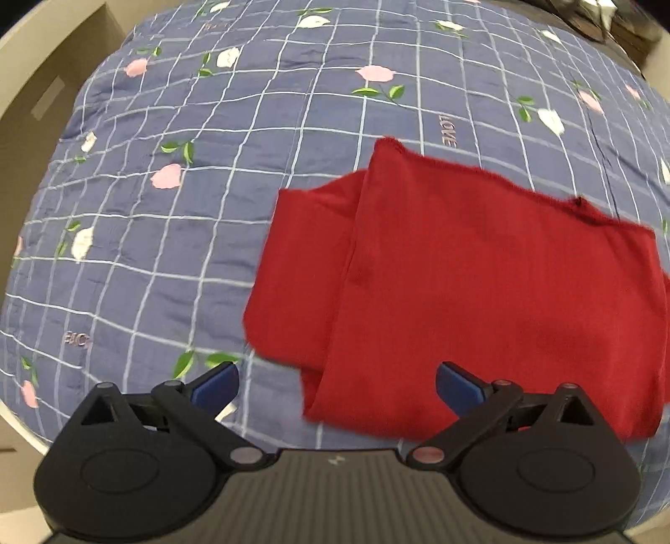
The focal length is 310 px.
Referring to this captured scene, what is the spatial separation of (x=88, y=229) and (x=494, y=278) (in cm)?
49.6

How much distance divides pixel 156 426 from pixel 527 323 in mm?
282

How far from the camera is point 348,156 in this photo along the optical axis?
12.40 inches

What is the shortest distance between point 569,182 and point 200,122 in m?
0.491

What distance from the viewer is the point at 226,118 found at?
347 millimetres

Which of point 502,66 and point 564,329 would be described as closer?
point 564,329

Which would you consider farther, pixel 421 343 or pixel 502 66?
pixel 502 66

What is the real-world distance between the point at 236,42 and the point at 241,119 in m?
0.218

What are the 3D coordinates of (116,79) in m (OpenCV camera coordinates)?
(-0.425, -0.408, 0.374)

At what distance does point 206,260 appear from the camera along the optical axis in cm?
29.2

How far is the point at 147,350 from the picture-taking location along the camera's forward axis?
26.9cm

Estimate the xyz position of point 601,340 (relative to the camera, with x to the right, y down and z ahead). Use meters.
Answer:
(0.270, 0.051, 0.228)

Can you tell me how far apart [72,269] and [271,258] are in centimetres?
30.5

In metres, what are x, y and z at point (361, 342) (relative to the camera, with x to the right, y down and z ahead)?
(0.018, 0.039, 0.232)

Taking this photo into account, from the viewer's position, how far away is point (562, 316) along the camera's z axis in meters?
0.242

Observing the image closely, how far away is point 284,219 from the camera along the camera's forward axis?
27.1 centimetres

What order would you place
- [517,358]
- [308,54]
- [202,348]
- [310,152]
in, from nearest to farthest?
[517,358] < [202,348] < [310,152] < [308,54]

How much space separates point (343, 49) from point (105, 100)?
18.00 inches

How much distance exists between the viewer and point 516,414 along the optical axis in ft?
0.268

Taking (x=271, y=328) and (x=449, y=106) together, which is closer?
(x=271, y=328)

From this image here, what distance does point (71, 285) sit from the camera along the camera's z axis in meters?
0.297

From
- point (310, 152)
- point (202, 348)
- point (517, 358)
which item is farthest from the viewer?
point (310, 152)

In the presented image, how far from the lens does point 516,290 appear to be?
0.252 m
